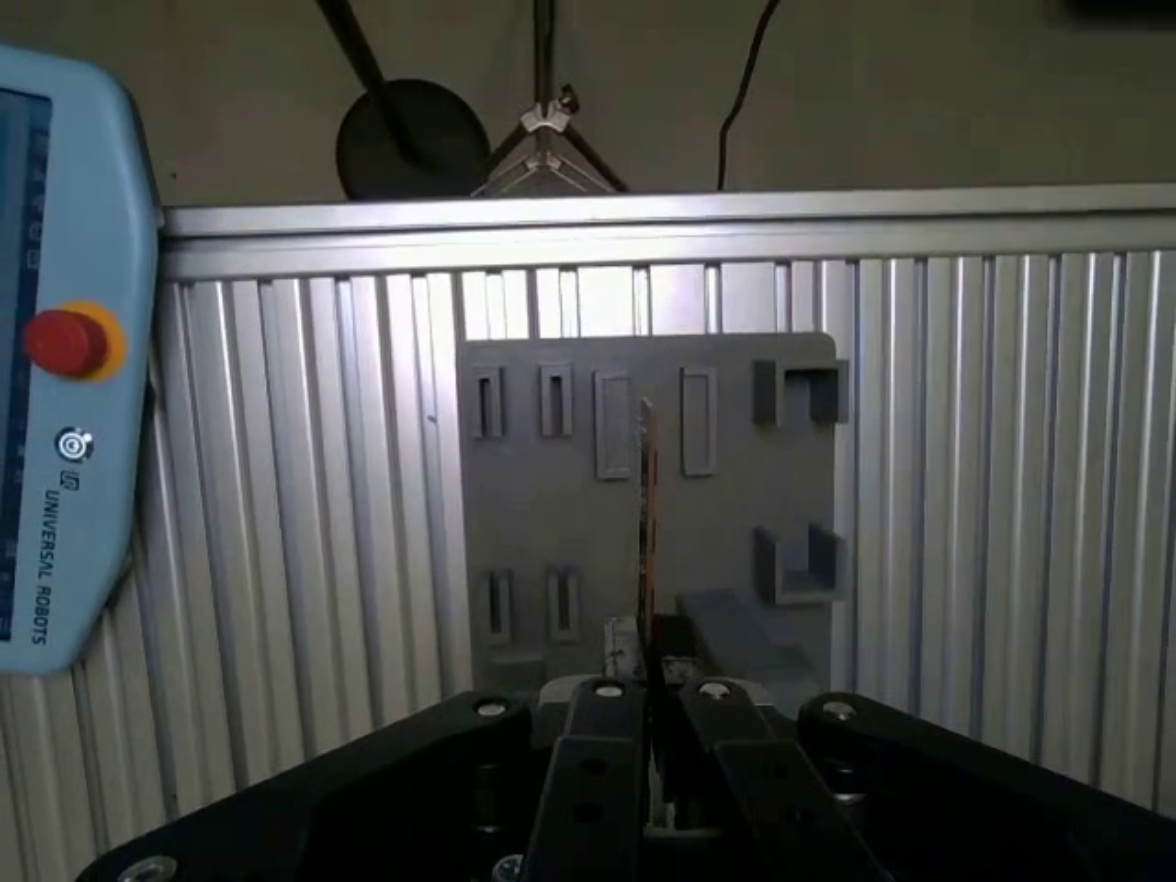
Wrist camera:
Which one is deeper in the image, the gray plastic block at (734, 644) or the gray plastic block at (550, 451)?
The gray plastic block at (550, 451).

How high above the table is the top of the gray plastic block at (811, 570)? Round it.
4 cm.

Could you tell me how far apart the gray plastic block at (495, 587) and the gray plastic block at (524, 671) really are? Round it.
5 cm.

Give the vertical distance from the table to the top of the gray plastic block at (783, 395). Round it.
5 cm.

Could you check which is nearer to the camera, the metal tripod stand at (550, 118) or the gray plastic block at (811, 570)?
The gray plastic block.

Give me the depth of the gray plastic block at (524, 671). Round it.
39 cm.

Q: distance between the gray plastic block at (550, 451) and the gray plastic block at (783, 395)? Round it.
12 cm.

